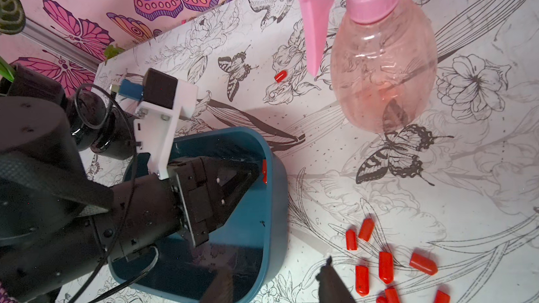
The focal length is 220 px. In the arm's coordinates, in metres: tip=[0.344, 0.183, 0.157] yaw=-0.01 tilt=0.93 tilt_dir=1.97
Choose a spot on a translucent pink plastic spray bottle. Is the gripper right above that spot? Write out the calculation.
Translucent pink plastic spray bottle: pixel (385, 46)
Where the gripper would land: (346, 260)
Offset right in the image ≈ 0.059 m
Offset up in the image ≈ 0.129 m
Image right, in the arm's axes = (cos(yaw), sin(yaw)) = (cos(-0.01), sin(-0.01)) = (1.000, -0.010)
Image up, in the arm's axes = (-sin(yaw), cos(yaw)) = (0.010, 1.000)
Move = offset right * image right + offset up * image up = 0.059 * (1.000, -0.010) + 0.129 * (0.010, 1.000) = (0.060, 0.128) m
New position = tip + move = (0.344, 0.183) + (0.060, 0.128) = (0.404, 0.311) m
Distance to move = sqrt(0.060^2 + 0.128^2) = 0.141 m
Lined up (within 0.02 m)? 0.141 >= 0.02, so no
